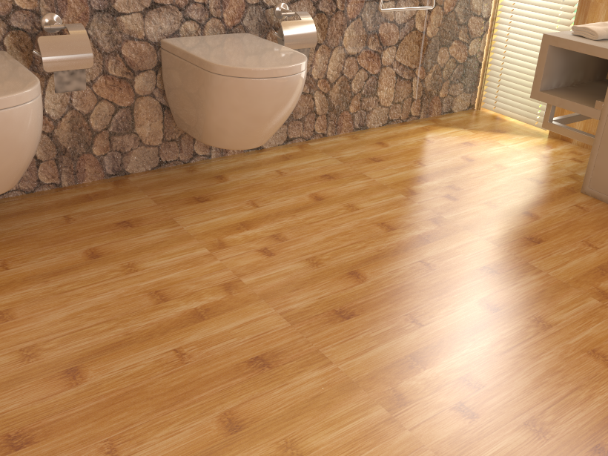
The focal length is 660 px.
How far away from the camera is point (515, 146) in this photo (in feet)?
10.1

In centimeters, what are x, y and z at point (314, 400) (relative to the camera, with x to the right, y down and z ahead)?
(2, 39, 148)

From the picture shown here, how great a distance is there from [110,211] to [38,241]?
0.90 feet

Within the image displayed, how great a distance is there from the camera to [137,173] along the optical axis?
253cm

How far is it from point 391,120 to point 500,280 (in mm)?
1414

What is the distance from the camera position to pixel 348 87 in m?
2.96

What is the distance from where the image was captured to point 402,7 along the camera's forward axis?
2807mm

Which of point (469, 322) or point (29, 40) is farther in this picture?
point (29, 40)

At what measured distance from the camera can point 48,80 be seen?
220 centimetres

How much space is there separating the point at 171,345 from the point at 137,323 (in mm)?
131

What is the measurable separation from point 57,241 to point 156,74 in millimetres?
727

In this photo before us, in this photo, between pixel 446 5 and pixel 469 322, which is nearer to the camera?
pixel 469 322

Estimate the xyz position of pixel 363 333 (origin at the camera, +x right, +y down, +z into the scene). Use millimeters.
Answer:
(156, 274, 1712)

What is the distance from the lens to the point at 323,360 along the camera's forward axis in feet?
5.27

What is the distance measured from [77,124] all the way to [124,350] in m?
1.03

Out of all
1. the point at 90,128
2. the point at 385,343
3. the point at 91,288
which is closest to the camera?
the point at 385,343

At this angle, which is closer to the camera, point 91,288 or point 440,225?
point 91,288

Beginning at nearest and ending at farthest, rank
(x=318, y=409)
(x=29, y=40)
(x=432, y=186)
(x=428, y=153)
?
1. (x=318, y=409)
2. (x=29, y=40)
3. (x=432, y=186)
4. (x=428, y=153)

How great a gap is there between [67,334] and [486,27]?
8.56 feet

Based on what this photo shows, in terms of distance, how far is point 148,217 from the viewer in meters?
2.23

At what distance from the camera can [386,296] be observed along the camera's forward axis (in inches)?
73.7

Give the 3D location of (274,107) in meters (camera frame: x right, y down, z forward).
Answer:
(-0.10, -0.40, 2.17)

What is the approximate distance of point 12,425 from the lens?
54.3 inches
